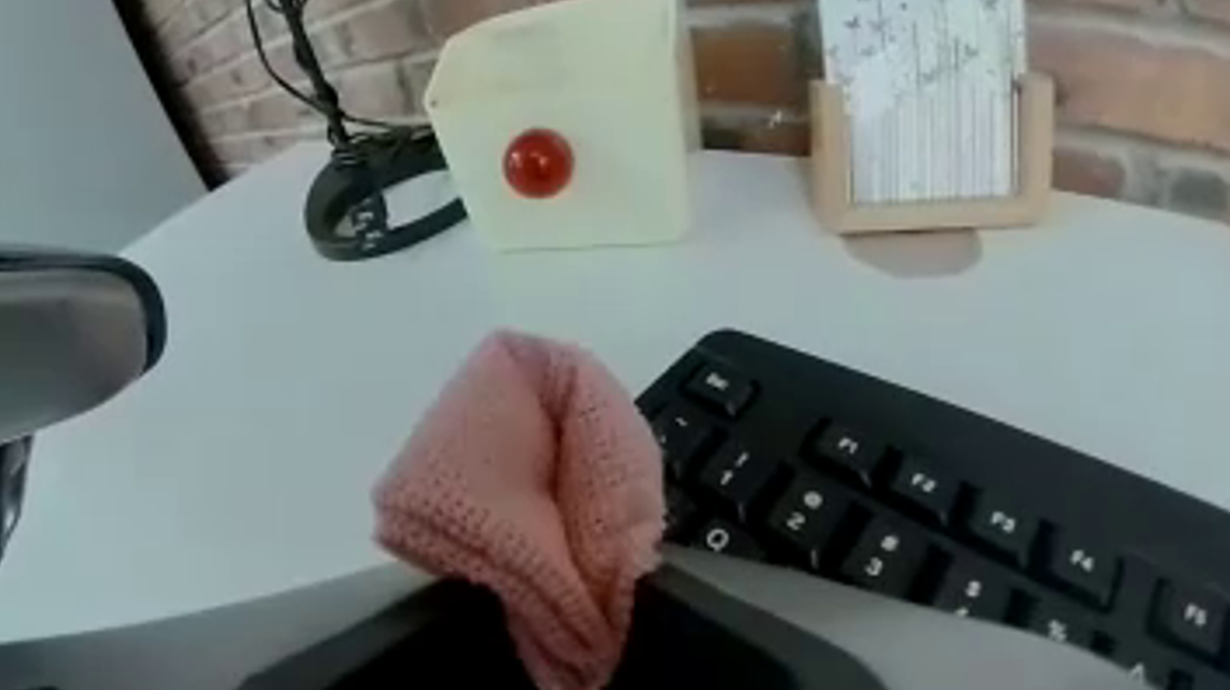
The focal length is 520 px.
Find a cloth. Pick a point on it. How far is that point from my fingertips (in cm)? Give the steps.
Where the fingertips would meet: at (539, 529), depth ≈ 10.7 cm
Cloth: at (524, 486), depth ≈ 9.1 cm
Forward = object depth - fingertip depth = 9.1 - 10.7 = -1.6 cm
Right of the fingertips ≈ -0.2 cm
Down from the fingertips ≈ -1.6 cm
Distance = √(forward² + right² + down²) = √((-1.6)² + (-0.2)² + (-1.6)²) = 2.3 cm
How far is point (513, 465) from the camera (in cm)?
9.3
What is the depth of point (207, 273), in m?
0.363
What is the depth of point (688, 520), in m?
0.111
